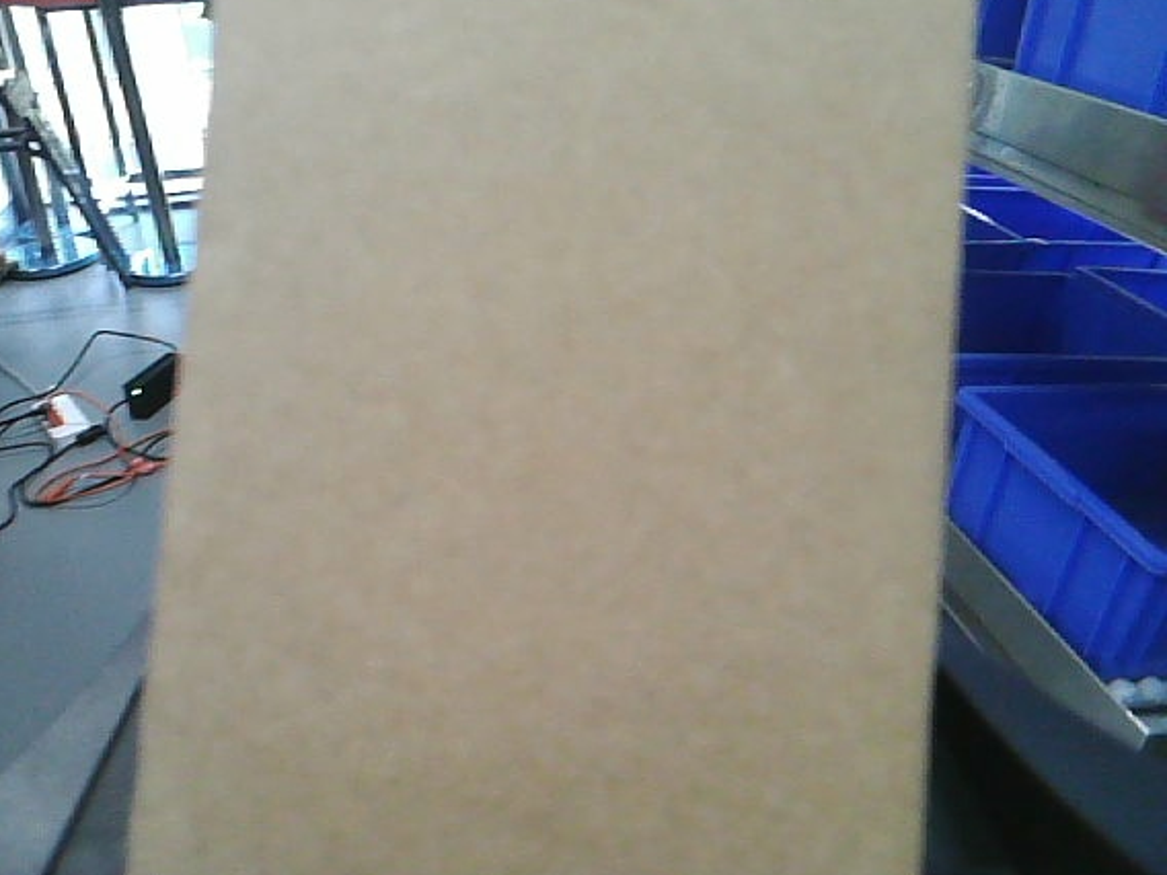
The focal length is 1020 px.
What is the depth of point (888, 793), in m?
0.070
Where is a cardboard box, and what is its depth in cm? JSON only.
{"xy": [559, 397], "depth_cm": 6.5}
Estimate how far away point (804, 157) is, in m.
0.065
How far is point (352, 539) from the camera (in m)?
0.070
